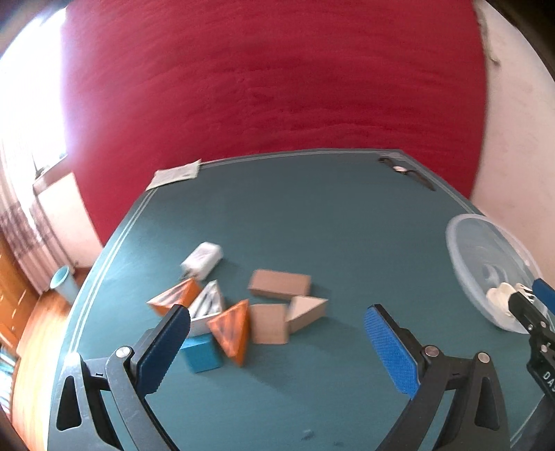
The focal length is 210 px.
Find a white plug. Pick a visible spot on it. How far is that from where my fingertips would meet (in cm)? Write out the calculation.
Where the fingertips would meet: pixel (278, 300), depth ≈ 13.1 cm
White plug: pixel (205, 257), depth ≈ 24.2 cm
Ahead = object depth - fingertip depth = 24.2 - 13.1 = 11.1 cm
Right of the fingertips ≈ -8.7 cm
Down from the fingertips ≈ -1.9 cm
Straight-line distance = sqrt(ahead^2 + right^2 + down^2) = sqrt(11.1^2 + (-8.7)^2 + (-1.9)^2) = 14.2 cm
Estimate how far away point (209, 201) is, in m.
0.387
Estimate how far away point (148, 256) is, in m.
0.282
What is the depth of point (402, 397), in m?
0.124
